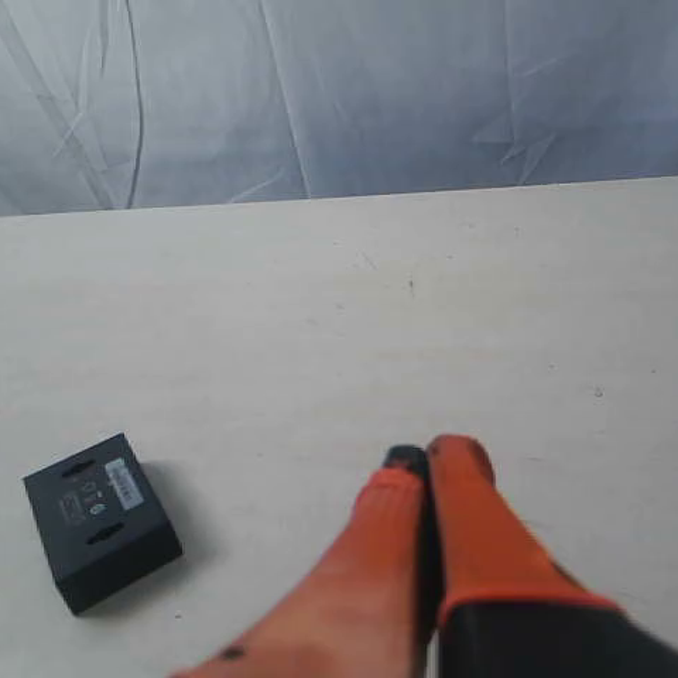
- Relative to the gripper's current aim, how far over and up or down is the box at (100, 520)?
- The alignment correction needed for the box at (100, 520) in the gripper's own frame is 0.152 m left and 0.137 m down.
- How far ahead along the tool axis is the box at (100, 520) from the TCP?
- The remaining forward travel before the fingers are even with the box at (100, 520) is 0.179 m.
